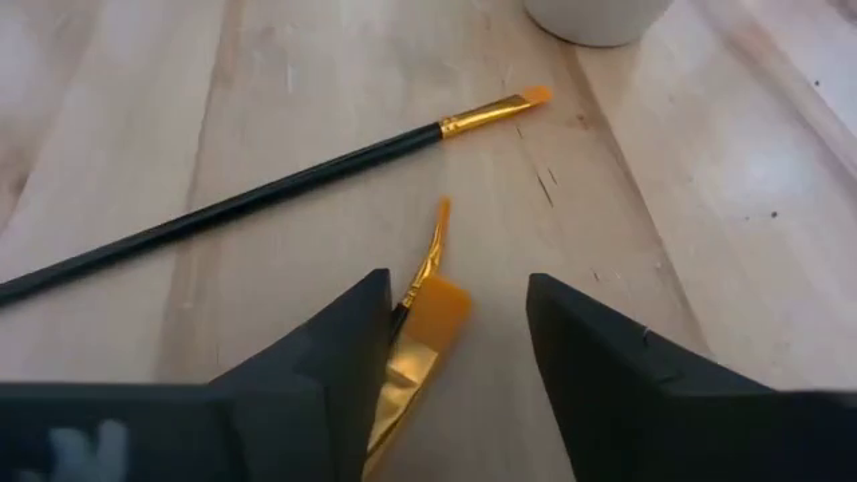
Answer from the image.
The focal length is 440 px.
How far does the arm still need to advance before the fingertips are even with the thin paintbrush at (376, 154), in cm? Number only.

2.8

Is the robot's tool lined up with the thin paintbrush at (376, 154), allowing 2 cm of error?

No.

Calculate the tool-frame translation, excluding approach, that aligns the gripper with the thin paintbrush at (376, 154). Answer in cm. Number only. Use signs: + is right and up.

(-2.4, 3.6)

